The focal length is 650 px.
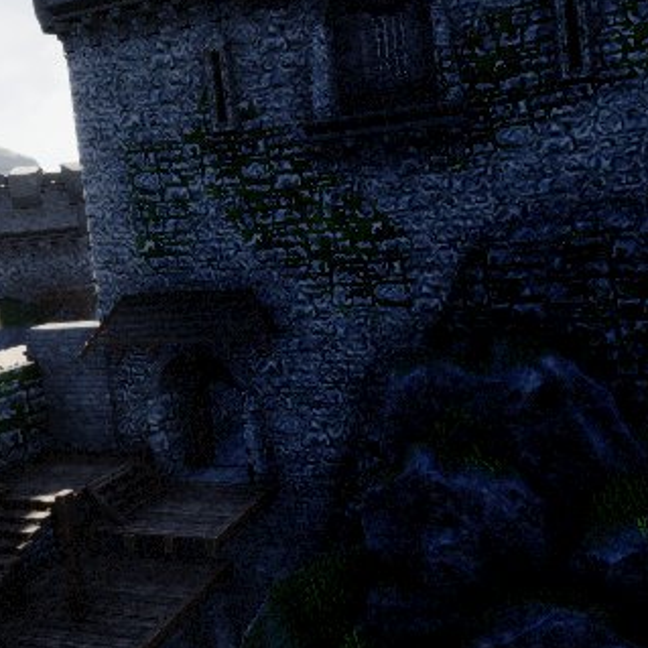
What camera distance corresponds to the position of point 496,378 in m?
13.4

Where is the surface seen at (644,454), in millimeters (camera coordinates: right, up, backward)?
(6701, -2668, -13150)

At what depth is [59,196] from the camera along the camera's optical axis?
37.3 metres

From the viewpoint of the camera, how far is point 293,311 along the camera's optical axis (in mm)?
17961

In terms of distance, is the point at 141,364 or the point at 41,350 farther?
the point at 41,350

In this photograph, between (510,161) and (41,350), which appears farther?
(41,350)

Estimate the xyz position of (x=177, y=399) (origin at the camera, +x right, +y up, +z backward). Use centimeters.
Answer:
(-431, -214, -2110)

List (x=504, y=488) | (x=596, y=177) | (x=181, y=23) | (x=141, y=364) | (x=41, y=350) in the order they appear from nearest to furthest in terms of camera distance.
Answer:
1. (x=504, y=488)
2. (x=596, y=177)
3. (x=181, y=23)
4. (x=141, y=364)
5. (x=41, y=350)

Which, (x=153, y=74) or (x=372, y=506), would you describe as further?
(x=153, y=74)

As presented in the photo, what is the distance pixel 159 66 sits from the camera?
18.2 metres

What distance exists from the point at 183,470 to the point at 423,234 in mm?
10803

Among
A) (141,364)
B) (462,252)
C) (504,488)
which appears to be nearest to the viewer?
(504,488)

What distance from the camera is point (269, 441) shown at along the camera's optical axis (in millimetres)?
19092

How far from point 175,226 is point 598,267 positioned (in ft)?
38.1

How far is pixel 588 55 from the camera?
526 inches

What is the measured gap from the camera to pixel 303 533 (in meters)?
19.1

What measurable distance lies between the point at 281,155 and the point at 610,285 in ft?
29.5

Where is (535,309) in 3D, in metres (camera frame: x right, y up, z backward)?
(4.94, 0.36, -14.63)

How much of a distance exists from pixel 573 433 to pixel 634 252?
13.7 ft

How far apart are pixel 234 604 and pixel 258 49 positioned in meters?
15.7

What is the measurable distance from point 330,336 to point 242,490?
506 centimetres

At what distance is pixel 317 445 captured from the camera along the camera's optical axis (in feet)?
60.5

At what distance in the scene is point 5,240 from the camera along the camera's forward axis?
37.5m
